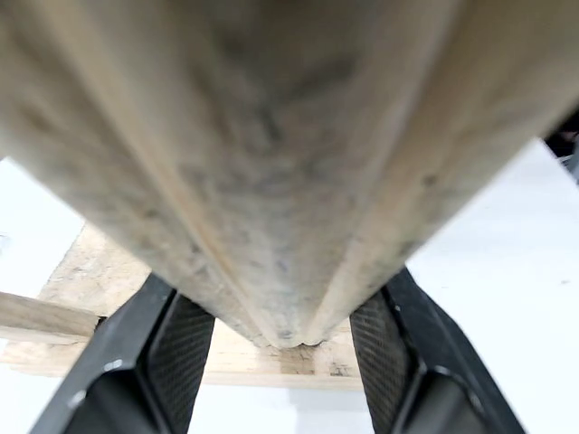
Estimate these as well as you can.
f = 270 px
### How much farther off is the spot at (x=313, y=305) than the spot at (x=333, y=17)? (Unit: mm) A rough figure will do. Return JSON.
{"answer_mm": 42}

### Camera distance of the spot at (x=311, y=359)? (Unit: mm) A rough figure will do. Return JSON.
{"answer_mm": 149}

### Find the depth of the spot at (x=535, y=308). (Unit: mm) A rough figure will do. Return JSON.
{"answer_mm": 166}

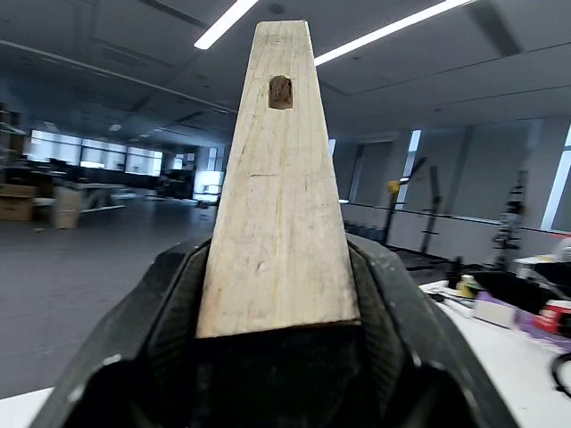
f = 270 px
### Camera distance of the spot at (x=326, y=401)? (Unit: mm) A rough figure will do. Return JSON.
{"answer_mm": 63}

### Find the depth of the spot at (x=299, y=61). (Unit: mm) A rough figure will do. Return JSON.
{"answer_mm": 130}

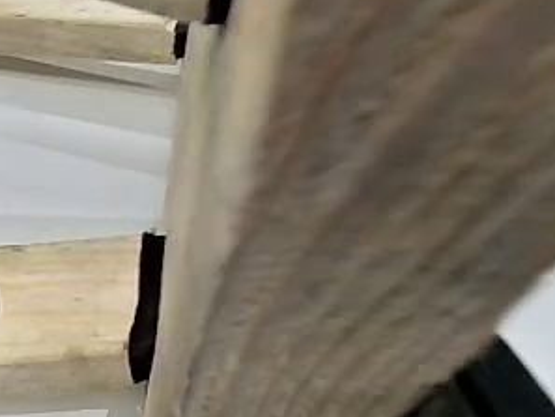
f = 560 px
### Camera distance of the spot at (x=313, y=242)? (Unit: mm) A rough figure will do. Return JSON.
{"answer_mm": 53}

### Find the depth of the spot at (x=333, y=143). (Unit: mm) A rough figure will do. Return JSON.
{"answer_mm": 47}

